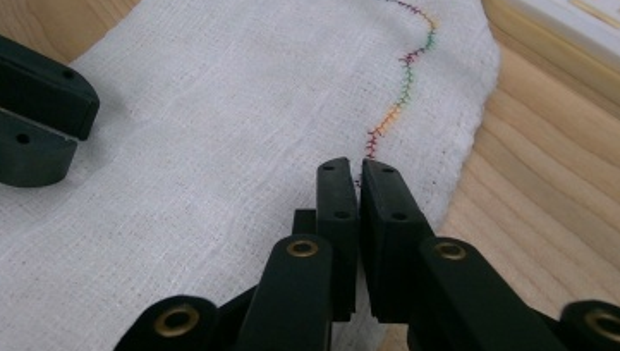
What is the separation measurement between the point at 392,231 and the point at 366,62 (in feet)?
0.266

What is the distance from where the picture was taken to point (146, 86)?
0.132 meters

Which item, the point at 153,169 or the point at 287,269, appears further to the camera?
the point at 153,169

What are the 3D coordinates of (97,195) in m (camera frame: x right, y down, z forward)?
(-0.059, 0.006, 0.106)

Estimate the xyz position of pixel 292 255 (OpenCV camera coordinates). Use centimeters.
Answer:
(-0.3, 1.4, 6.5)

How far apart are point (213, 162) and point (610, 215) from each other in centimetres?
12.4

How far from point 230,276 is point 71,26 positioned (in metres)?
0.134

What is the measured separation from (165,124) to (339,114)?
56mm

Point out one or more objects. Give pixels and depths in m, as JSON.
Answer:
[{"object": "cloth", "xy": [218, 102], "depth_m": 0.127}]

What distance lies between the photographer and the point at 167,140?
11.8 centimetres

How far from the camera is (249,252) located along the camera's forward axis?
3.83 inches

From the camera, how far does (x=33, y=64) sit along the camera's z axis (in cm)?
11.5

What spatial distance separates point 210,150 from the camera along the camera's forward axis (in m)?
0.114

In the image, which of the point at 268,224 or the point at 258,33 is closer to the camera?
the point at 268,224

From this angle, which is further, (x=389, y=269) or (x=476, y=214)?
(x=476, y=214)

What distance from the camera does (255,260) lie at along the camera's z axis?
0.317ft

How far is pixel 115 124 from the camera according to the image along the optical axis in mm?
122

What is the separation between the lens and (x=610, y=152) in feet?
0.406
